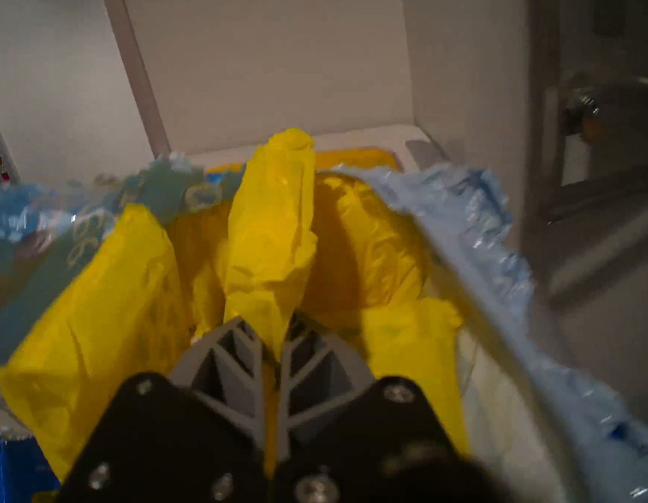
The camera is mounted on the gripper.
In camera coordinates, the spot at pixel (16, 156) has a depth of 7 ft.
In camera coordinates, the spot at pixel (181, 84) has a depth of 2 ft.
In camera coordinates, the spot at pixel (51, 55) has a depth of 6 ft.
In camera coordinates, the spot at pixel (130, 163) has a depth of 8 ft.
